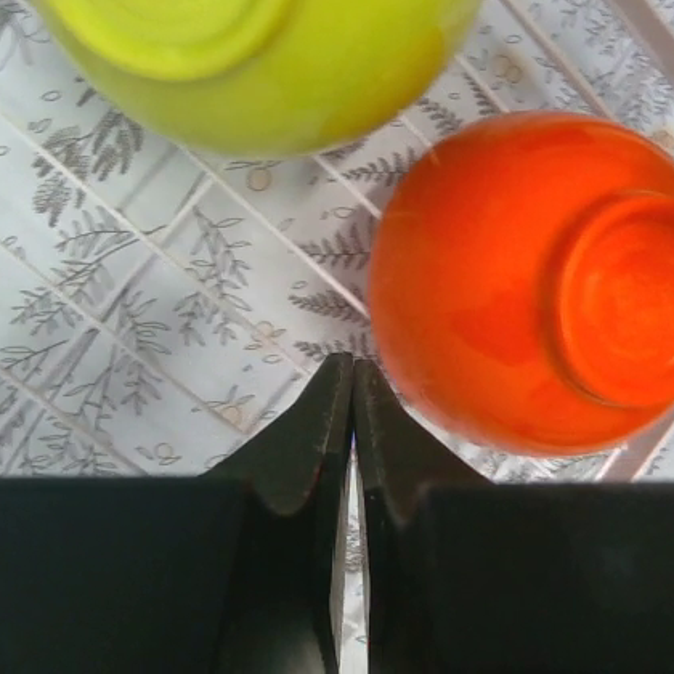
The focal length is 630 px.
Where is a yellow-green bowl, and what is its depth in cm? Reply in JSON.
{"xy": [247, 28], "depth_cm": 11.1}
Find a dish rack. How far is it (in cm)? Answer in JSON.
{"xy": [93, 297], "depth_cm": 21.8}
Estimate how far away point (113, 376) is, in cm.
22.2
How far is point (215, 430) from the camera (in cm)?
23.3
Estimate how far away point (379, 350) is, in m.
0.199
